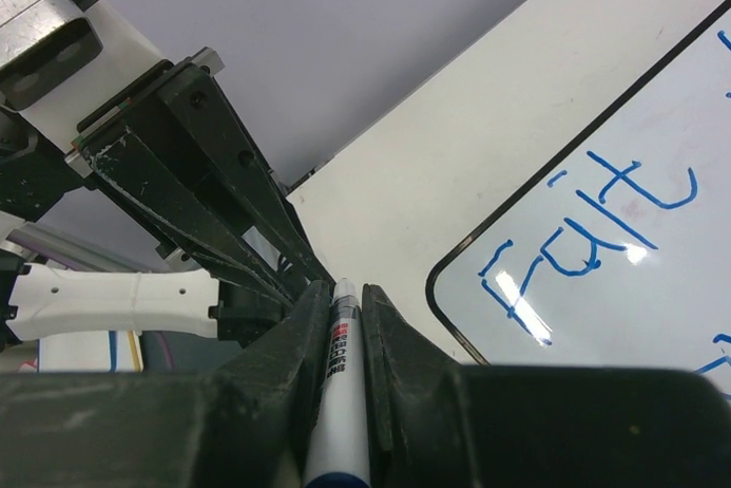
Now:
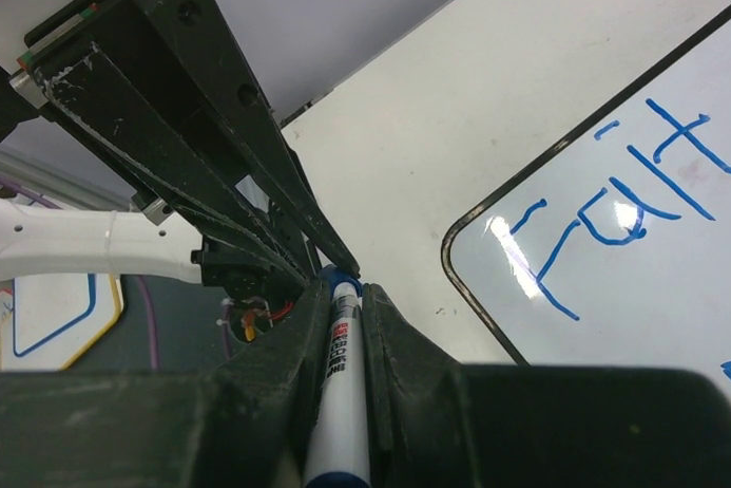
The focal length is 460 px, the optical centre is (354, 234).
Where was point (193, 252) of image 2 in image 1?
[210, 308]
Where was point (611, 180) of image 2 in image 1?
[565, 220]
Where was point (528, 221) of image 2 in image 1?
[499, 259]
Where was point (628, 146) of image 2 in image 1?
[576, 190]
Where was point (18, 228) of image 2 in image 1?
[54, 290]
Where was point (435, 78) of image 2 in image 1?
[424, 142]
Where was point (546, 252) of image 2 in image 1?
[517, 286]
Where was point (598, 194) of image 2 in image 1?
[556, 233]
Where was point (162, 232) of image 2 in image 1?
[183, 290]
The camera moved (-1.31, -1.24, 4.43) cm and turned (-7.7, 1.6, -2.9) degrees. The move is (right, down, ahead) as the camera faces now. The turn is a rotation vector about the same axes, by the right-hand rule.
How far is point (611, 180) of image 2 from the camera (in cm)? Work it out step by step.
Same point in image 1: (565, 220)
Lens distortion: small
Corrected for the turn = (565, 220) rotated by (7.7, -1.6, 2.9) degrees = (554, 169)
Shift in x = 554 - 611 = -57 px
Pixels from centre = 554 - 354 = 200 px
Depth = (focal length * move right - pixels from centre * move ahead) / shift = (460 * (-1.31) - 200 * 4.43) / (-57) = (-602.6 - 886) / (-57) = -1488.6 / (-57) = 26.1 cm
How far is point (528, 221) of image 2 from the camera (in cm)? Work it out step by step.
Same point in image 1: (499, 259)
Lens distortion: small
Corrected for the turn = (499, 259) rotated by (7.7, -1.6, 2.9) degrees = (485, 204)
Shift in x = 485 - 528 = -43 px
Pixels from centre = 485 - 354 = 131 px
Depth = (focal length * move right - pixels from centre * move ahead) / shift = (460 * (-1.31) - 131 * 4.43) / (-43) = (-602.6 - 580.33) / (-43) = -1182.93 / (-43) = 27.5 cm
